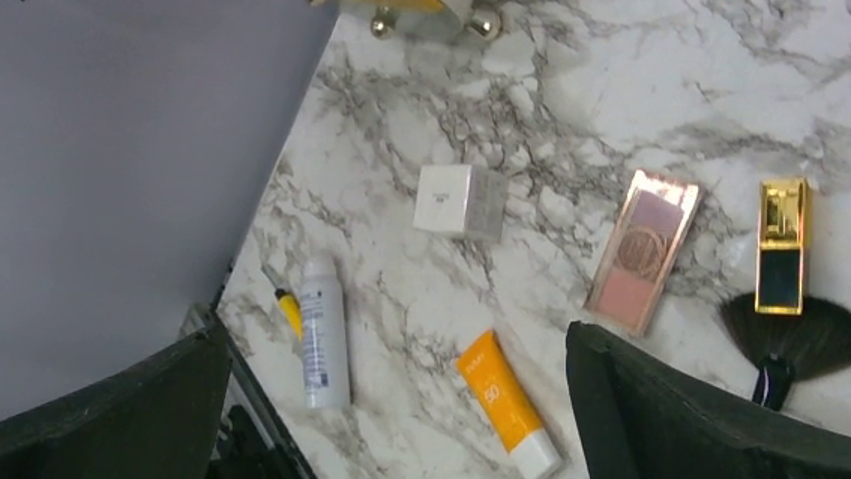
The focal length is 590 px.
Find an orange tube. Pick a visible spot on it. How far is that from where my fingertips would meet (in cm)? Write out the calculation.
Where the fingertips would meet: pixel (400, 336), depth ≈ 14.9 cm
Orange tube: pixel (506, 403), depth ≈ 44.1 cm
Forward = object depth - fingertip depth = 44.1 - 14.9 = 29.2 cm
Right of the fingertips ≈ 6.8 cm
Down from the fingertips ≈ 8.8 cm
Distance = √(forward² + right² + down²) = √(29.2² + 6.8² + 8.8²) = 31.2 cm
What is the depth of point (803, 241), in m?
0.32
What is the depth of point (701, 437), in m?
0.08
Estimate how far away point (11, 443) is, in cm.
7.7
